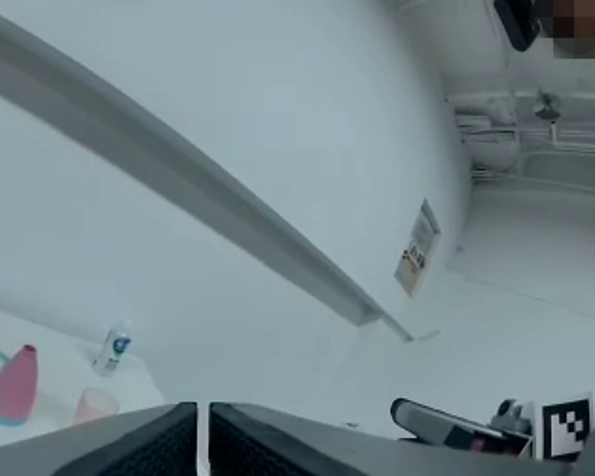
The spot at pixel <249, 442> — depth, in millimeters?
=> The depth is 73 millimeters.
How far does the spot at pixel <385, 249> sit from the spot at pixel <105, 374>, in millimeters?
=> About 1462 millimeters.
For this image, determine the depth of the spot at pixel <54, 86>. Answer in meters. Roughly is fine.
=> The spot at pixel <54, 86> sits about 0.59 meters away.
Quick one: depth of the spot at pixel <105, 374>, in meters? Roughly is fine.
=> I'd estimate 0.61 meters.
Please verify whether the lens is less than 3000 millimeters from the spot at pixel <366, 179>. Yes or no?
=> Yes
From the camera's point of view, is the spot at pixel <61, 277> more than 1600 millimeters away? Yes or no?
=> No
